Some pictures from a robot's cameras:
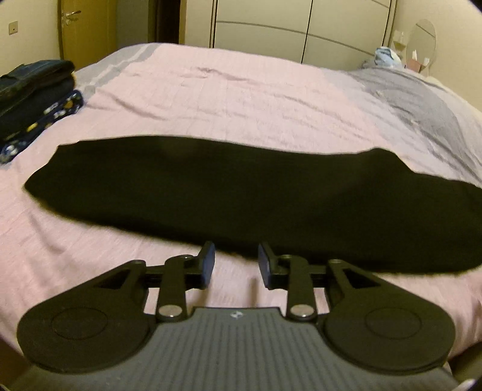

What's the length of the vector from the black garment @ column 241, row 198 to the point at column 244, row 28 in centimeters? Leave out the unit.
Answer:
207.2
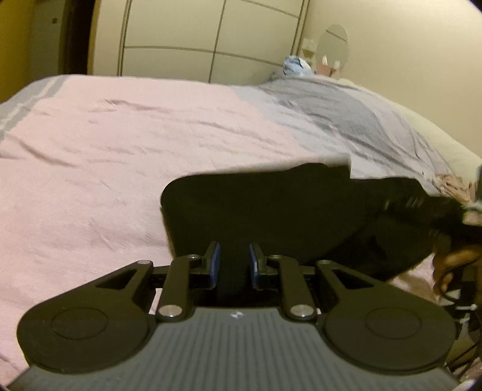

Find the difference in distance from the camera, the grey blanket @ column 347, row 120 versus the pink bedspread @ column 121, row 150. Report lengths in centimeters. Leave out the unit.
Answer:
45.6
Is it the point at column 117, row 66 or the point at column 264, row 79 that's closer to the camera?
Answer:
point at column 117, row 66
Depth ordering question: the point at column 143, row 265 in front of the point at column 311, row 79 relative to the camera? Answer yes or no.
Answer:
yes
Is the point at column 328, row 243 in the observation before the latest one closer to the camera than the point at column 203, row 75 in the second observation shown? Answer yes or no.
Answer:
yes
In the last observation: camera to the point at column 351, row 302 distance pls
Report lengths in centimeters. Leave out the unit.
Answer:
6.0
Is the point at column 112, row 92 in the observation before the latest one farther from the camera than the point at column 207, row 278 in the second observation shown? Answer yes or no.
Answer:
yes
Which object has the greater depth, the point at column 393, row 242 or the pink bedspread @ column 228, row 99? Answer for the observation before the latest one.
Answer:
pink bedspread @ column 228, row 99
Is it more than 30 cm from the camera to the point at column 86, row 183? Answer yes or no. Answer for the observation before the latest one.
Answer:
no
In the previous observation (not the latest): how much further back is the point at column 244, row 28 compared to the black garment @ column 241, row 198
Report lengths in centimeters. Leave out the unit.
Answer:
140.3
